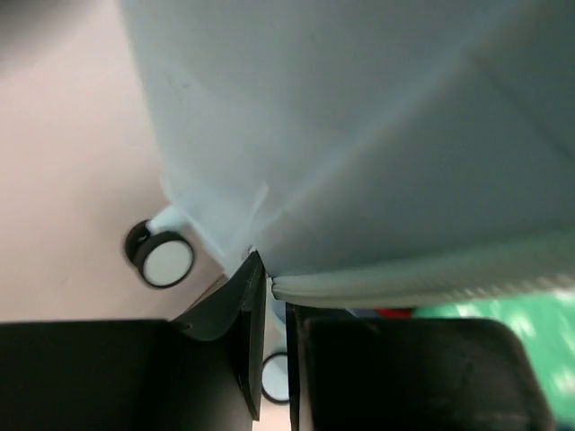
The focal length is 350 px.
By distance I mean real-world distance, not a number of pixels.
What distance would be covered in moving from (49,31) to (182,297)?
34.8 centimetres

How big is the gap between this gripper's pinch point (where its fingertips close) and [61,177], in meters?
0.312

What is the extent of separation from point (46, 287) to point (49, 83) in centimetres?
20.9

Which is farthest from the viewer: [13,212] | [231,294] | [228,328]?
[13,212]

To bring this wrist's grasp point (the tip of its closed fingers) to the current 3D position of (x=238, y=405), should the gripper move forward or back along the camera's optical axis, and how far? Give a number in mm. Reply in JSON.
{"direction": "back", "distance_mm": 79}

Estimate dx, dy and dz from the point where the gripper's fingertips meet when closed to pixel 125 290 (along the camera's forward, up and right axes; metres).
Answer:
(0.304, -0.074, -0.208)

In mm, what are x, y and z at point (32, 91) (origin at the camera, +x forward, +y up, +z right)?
(340, 127, -251)

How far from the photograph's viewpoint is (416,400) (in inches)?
1.15

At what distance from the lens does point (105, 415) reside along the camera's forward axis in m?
0.029

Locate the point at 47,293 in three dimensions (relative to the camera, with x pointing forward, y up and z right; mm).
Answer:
(369, -77, -257)

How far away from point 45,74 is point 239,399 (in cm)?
40.7

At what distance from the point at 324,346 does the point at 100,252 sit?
1.394ft

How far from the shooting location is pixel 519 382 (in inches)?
1.22

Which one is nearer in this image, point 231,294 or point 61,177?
point 231,294

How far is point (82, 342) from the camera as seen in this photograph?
0.033 meters

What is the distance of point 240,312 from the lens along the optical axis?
8.4 centimetres

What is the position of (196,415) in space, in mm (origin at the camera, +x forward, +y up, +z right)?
(47, -26, -13)

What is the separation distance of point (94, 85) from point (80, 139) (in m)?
0.061

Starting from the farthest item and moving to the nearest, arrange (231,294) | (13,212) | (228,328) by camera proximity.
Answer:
(13,212), (231,294), (228,328)

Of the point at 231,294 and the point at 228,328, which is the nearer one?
the point at 228,328

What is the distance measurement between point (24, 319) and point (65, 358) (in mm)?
428

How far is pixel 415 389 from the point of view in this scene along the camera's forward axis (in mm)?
30

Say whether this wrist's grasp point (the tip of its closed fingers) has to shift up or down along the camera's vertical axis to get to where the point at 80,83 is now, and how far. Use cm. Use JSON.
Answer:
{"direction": "up", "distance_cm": 15.9}

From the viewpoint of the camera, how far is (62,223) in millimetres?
354

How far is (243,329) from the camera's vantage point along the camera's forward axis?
7.4cm

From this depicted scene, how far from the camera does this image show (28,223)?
13.06 inches

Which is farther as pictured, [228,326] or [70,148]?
[70,148]
